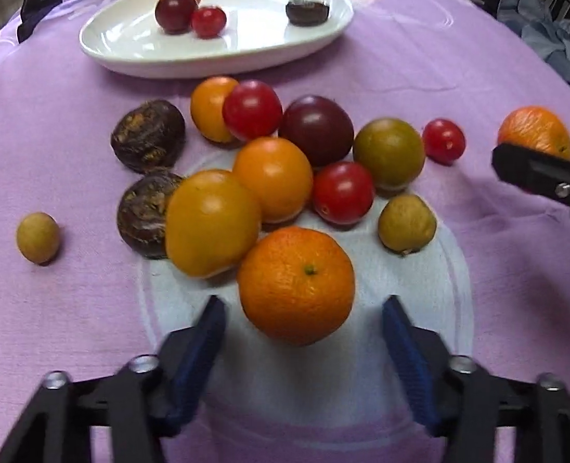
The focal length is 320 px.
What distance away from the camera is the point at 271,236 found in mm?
115

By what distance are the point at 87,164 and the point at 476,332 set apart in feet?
0.762

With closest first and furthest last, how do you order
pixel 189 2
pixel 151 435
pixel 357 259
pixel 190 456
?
pixel 151 435 → pixel 190 456 → pixel 357 259 → pixel 189 2

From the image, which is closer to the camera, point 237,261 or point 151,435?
point 151,435

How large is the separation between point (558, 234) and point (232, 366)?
0.215 metres

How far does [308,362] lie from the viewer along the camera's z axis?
0.392ft

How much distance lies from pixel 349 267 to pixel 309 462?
0.078 metres

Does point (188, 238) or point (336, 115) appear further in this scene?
point (336, 115)

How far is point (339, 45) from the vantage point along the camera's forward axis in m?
0.253

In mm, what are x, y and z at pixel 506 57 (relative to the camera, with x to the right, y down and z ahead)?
(278, -220, 289)

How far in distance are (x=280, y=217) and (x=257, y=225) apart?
0.025m

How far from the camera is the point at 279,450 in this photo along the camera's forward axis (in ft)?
0.328

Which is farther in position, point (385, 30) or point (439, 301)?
point (385, 30)

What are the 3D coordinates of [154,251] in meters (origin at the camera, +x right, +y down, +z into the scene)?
(-0.057, 0.009, 0.131)

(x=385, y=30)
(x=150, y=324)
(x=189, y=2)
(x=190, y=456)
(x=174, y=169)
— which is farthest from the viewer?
(x=385, y=30)

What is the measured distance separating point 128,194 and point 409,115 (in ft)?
0.617

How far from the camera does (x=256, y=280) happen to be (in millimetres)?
107

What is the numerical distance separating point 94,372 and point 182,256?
68 mm

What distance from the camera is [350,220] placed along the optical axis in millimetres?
143

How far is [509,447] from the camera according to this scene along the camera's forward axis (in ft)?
0.308

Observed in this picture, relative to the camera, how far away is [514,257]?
0.149 metres

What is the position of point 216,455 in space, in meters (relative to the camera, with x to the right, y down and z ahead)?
(-0.027, 0.084, 0.097)

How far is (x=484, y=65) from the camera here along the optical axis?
266 mm
